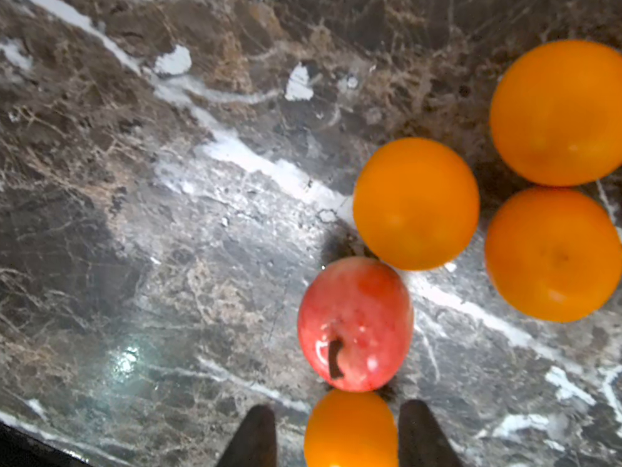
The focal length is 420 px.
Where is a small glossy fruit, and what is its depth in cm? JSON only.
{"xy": [571, 101], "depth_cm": 9.2}
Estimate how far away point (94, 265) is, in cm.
15.7
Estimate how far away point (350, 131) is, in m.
0.128
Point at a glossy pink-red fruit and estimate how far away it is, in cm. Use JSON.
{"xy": [358, 312], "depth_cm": 11.3}
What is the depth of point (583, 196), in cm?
10.7
